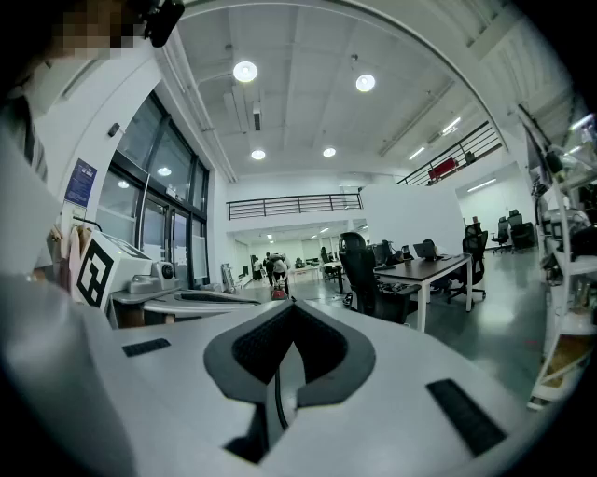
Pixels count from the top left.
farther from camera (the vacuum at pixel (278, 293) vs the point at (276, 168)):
the point at (276, 168)
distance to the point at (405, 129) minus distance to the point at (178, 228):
6.0 feet
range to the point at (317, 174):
22.2 feet
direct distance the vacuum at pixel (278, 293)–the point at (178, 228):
9.4 feet
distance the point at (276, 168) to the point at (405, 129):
21.6 feet
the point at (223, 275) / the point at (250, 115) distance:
18.9 feet
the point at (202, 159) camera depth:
13.3 feet
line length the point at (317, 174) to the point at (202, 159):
16.8 feet
